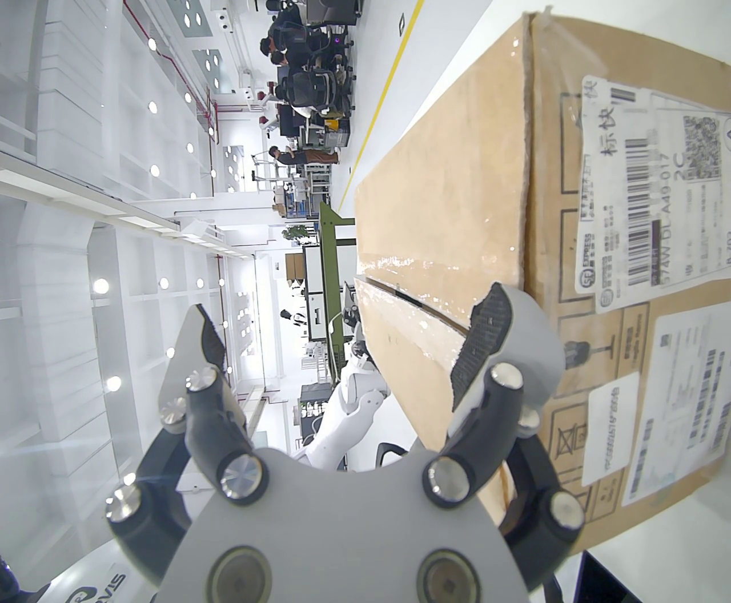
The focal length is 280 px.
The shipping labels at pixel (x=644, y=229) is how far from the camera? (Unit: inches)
I'd estimate 3.6 inches.
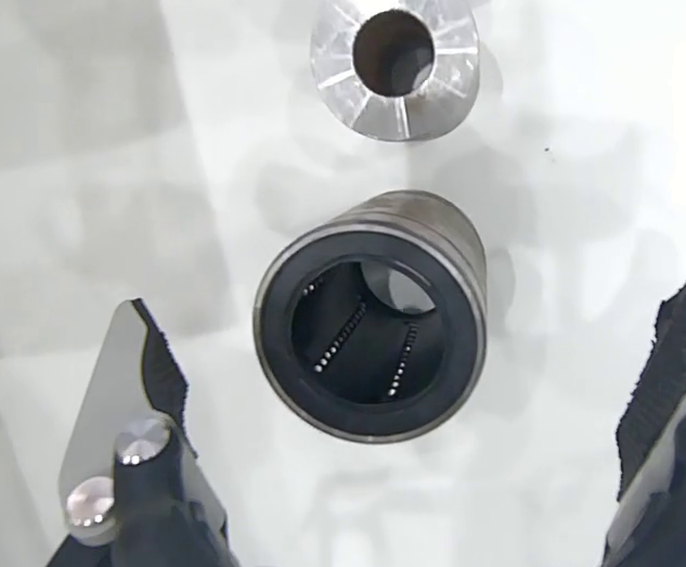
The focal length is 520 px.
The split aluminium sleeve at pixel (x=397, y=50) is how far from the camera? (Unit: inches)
I'd estimate 4.8 inches.
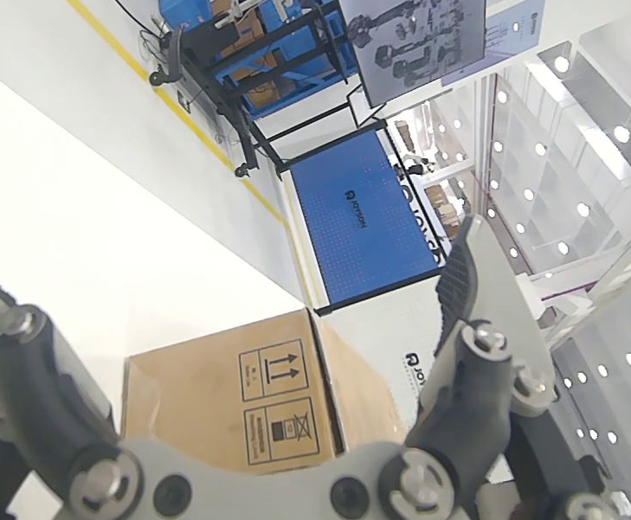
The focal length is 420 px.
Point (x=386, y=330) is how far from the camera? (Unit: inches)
I'd estimate 127.8 inches.
